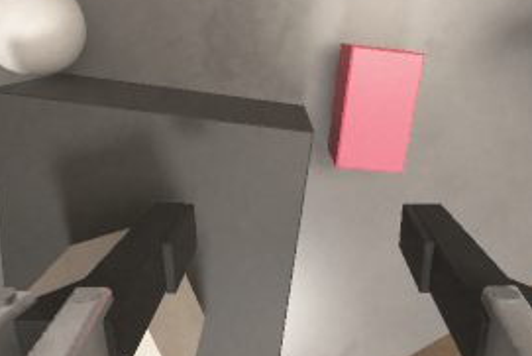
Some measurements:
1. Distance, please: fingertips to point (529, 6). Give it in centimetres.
16.1
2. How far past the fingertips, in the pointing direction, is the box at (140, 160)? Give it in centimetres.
3.2
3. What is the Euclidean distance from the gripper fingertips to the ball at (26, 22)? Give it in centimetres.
12.4
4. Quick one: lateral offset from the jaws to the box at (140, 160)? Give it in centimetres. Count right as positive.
-5.6
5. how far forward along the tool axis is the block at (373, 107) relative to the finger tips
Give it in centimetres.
6.3
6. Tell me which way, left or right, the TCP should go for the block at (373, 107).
right
